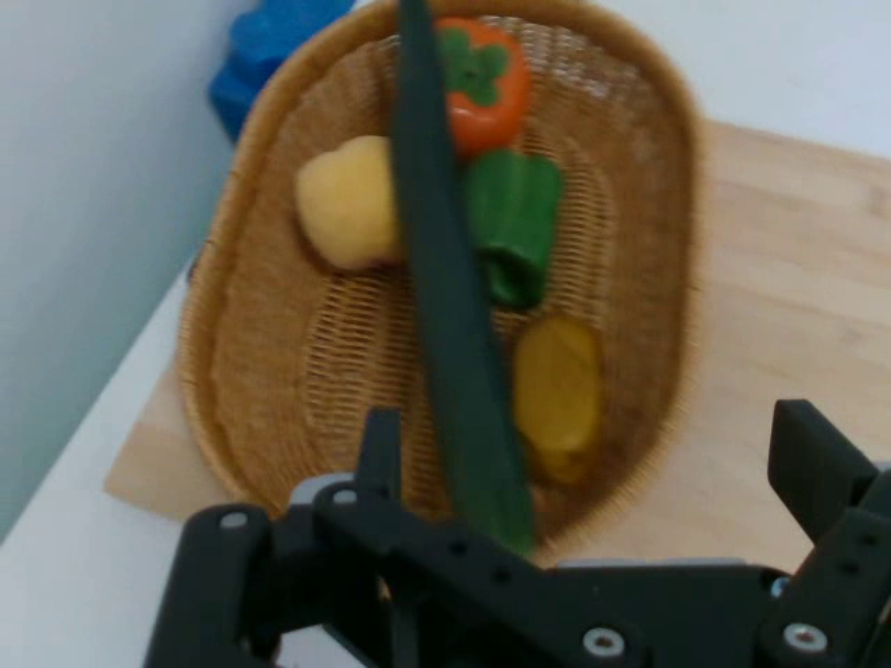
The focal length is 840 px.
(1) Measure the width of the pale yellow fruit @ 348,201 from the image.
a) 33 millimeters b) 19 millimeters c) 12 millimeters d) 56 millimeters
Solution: d
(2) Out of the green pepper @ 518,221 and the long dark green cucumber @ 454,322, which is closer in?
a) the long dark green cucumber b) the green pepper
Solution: a
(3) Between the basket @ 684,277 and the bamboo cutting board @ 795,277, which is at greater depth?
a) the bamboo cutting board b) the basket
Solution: a
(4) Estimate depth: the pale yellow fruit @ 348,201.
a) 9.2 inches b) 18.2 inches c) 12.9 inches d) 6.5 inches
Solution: b
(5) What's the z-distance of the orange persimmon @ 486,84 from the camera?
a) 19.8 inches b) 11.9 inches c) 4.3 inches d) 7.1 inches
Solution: a
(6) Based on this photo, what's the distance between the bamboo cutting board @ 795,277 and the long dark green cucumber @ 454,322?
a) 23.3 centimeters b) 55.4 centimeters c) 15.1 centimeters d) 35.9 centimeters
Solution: a
